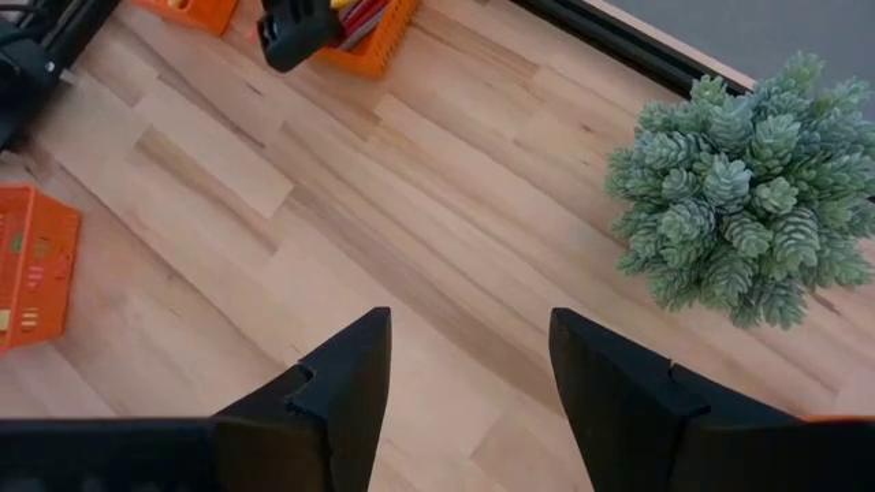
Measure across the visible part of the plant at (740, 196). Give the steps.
True size ≈ 12.8 cm
Endpoints: (740, 96), (740, 325)
Size in the image = 325 − 96 = 229 px
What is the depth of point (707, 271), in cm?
24.4
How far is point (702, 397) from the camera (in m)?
0.06
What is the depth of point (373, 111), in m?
0.41
